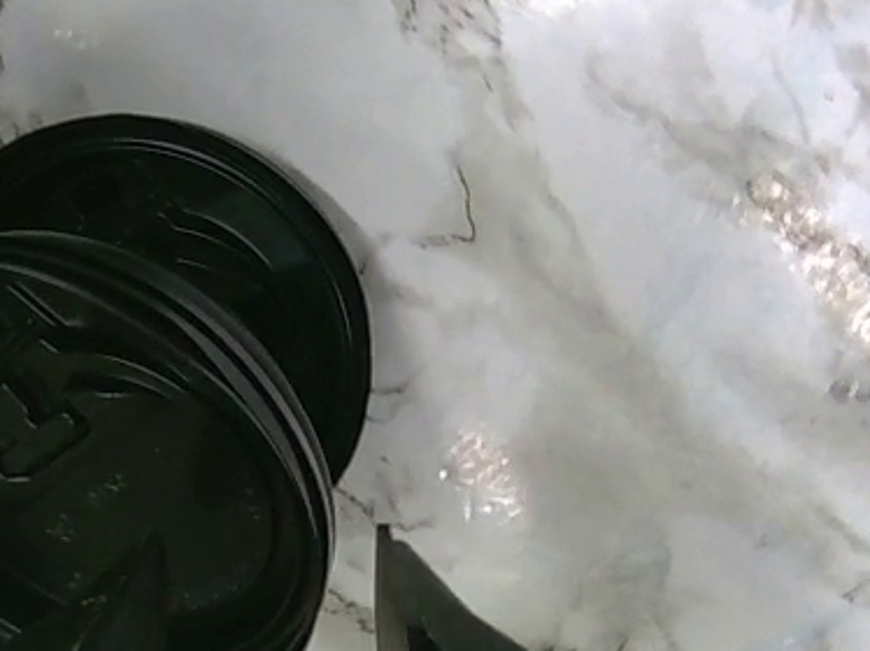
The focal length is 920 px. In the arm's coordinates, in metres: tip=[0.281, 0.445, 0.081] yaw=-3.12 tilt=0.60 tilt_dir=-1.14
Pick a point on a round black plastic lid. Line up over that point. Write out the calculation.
Round black plastic lid: pixel (168, 191)
Spot straight below the gripper: (273, 548)
Error right in the image ≈ -0.031 m
Error up in the image ≈ 0.055 m
Image right, in the arm's axes = (cos(yaw), sin(yaw)) = (cos(-3.12), sin(-3.12)) = (-1.000, -0.022)
Image up, in the arm's axes = (-sin(yaw), cos(yaw)) = (0.022, -1.000)
Move = error right × image right + error up × image up = -0.031 × (-1.000, -0.022) + 0.055 × (0.022, -1.000) = (0.032, -0.054) m
New position = tip + move = (0.281, 0.445) + (0.032, -0.054) = (0.313, 0.391) m
Length of the move = √(0.032² + (-0.054)²) = 0.063 m
Lined up to begin with (within 0.02 m)? 0.063 ≥ 0.02, so no
